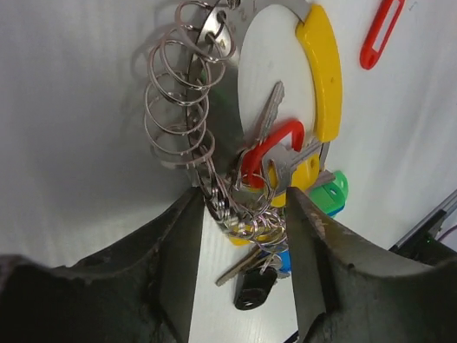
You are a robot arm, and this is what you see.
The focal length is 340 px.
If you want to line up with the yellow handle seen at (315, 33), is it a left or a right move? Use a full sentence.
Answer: Horizontally, the yellow handle seen at (315, 33) is offset from the gripper to the right.
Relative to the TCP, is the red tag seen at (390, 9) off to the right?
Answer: Yes.
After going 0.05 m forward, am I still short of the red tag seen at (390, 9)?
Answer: Yes.
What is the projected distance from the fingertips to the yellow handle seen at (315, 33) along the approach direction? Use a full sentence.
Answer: The forward distance from the fingertips along the tool axis to the yellow handle seen at (315, 33) is 0.056 m.
